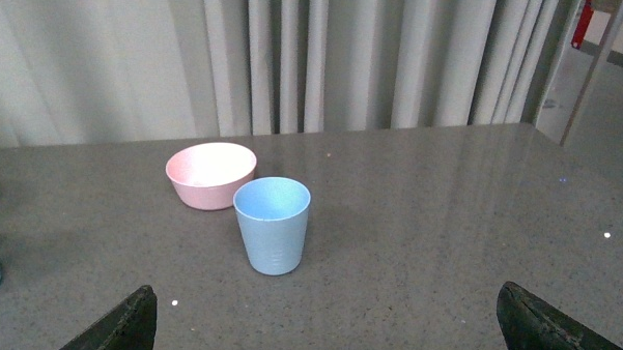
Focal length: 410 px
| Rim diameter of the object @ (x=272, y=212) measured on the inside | 72 millimeters |
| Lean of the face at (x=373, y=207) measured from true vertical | 90° |
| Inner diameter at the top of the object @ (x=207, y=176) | 108 millimeters |
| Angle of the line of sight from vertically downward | 60° |
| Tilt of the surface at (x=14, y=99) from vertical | 2° |
